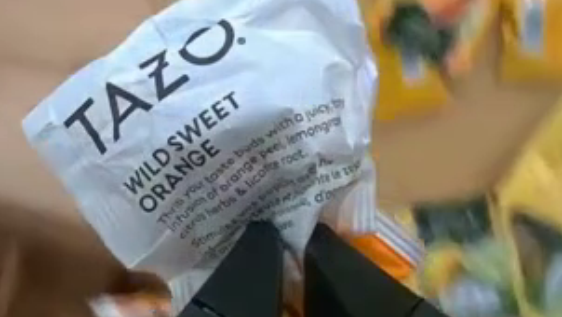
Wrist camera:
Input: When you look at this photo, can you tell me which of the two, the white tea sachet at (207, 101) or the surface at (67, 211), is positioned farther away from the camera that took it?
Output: the surface at (67, 211)
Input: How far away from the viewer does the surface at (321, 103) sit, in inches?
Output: 4.0 in
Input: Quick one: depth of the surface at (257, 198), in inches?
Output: 4.2 in
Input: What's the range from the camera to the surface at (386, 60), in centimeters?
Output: 37.1 cm
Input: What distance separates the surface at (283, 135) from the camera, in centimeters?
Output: 10.1 cm
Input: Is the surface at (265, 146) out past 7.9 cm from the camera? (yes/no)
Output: yes
